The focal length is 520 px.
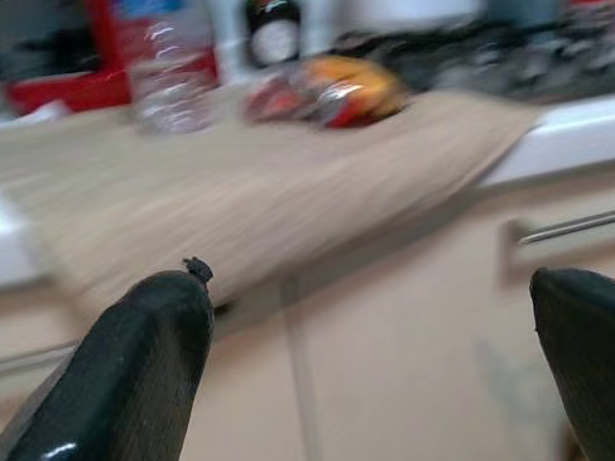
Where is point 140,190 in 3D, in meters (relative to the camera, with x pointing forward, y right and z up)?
(0.355, -0.113, 0.027)

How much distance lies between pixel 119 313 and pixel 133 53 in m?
0.46

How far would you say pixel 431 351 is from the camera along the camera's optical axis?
19.08 inches

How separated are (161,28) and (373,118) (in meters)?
0.20

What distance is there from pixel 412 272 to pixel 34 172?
12.37 inches

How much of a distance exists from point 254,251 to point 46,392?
0.913ft

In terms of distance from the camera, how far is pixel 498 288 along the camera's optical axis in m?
0.47

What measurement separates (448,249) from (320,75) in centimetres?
18.8

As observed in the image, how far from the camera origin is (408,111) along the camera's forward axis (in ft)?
1.43

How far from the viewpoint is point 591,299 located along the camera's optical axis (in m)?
0.08

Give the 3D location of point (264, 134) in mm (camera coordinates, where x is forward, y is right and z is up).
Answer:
(446, -37, 82)

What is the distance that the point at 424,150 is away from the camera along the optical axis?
374mm

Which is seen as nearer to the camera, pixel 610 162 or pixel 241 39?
pixel 610 162

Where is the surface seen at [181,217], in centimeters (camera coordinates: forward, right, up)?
(33.4, -8.1, 0.8)

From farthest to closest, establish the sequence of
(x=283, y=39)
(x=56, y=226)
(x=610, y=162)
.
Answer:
1. (x=283, y=39)
2. (x=610, y=162)
3. (x=56, y=226)

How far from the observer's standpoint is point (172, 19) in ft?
1.48

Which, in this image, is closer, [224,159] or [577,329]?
[577,329]

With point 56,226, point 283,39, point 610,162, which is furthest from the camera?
point 283,39

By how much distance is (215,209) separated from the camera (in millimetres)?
339

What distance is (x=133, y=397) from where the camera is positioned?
0.07 m

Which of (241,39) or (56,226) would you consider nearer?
(56,226)

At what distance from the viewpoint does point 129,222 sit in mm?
328

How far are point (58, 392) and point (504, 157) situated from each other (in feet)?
1.28
